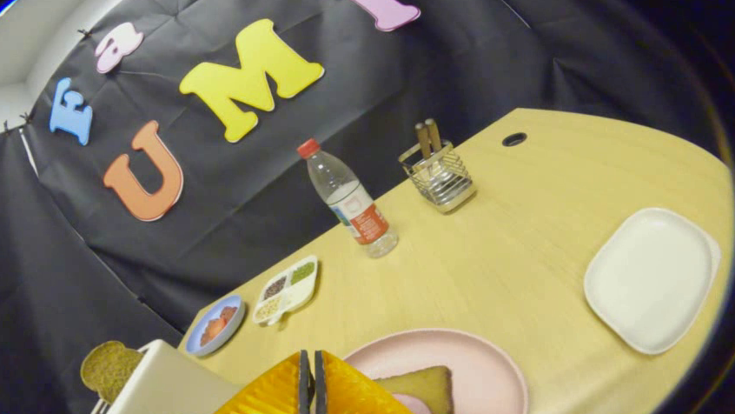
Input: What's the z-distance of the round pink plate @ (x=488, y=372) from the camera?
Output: 16.7 cm
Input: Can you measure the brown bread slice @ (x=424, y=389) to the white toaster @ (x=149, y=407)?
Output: 26.1 cm
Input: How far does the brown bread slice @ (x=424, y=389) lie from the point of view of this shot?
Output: 17.6 cm
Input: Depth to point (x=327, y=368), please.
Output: 10.9 cm
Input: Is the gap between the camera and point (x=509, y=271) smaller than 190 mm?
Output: No
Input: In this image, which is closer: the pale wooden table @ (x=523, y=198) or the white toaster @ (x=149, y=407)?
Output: The white toaster
